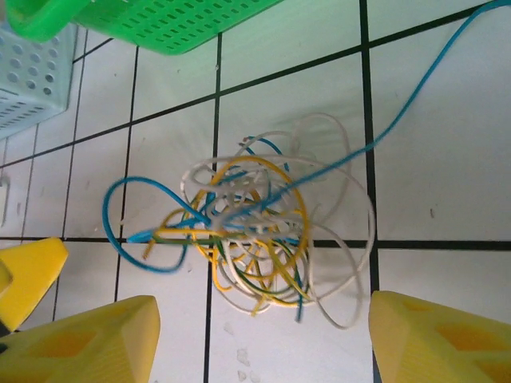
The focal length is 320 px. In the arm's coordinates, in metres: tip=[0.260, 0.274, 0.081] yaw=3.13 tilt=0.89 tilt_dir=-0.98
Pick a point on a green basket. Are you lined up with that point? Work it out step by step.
Green basket: pixel (169, 27)
Going straight down, the gripper lands at: (347, 294)
Error right in the picture: about -0.083 m
Error up in the picture: about 0.161 m
Picture right, in the arm's axes = (cos(yaw), sin(yaw)) = (cos(3.13), sin(3.13)) = (-1.000, 0.012)
Picture up, in the arm's axes = (-sin(yaw), cos(yaw)) = (-0.012, -1.000)
Move = error right * picture right + error up * picture up = -0.083 * (-1.000, 0.012) + 0.161 * (-0.012, -1.000) = (0.081, -0.162) m
Goal = tip + move = (0.260, 0.274) + (0.081, -0.162) = (0.341, 0.112) m
Distance to move = sqrt(0.081^2 + (-0.162)^2) = 0.181 m
Lined up (within 0.02 m)? 0.181 >= 0.02, so no
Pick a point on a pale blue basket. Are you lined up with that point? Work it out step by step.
Pale blue basket: pixel (36, 69)
Going straight down, the gripper lands at: (347, 294)
Error right in the picture: about -0.286 m
Error up in the picture: about 0.216 m
Picture right, in the arm's axes = (cos(yaw), sin(yaw)) = (cos(3.13), sin(3.13)) = (-1.000, 0.012)
Picture up, in the arm's axes = (-sin(yaw), cos(yaw)) = (-0.012, -1.000)
Move = error right * picture right + error up * picture up = -0.286 * (-1.000, 0.012) + 0.216 * (-0.012, -1.000) = (0.283, -0.219) m
Goal = tip + move = (0.260, 0.274) + (0.283, -0.219) = (0.543, 0.055) m
Distance to move = sqrt(0.283^2 + (-0.219)^2) = 0.358 m
Lined up (within 0.02 m)? 0.358 >= 0.02, so no
